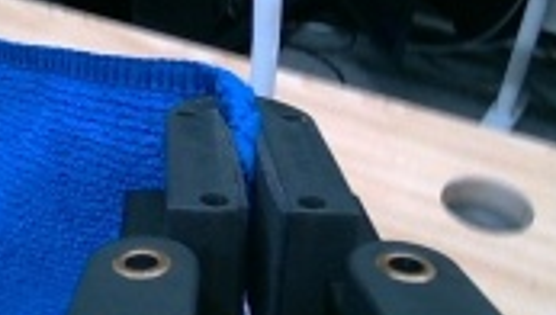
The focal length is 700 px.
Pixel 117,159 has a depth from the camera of 0.142 metres.
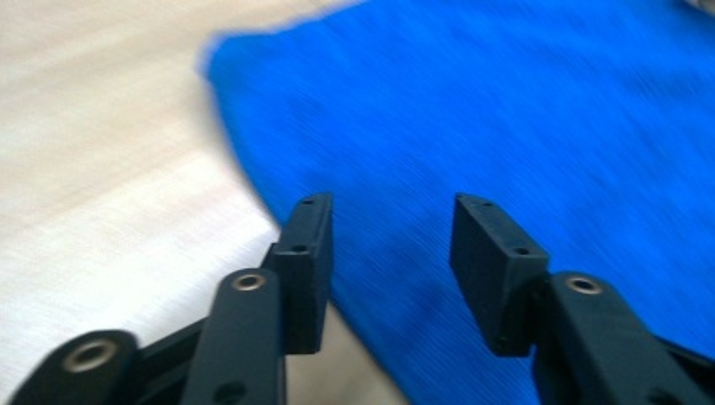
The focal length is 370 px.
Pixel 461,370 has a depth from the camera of 0.092 metres.
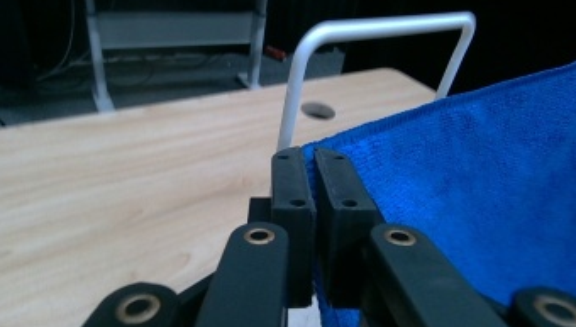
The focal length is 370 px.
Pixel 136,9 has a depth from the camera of 1.792 metres.
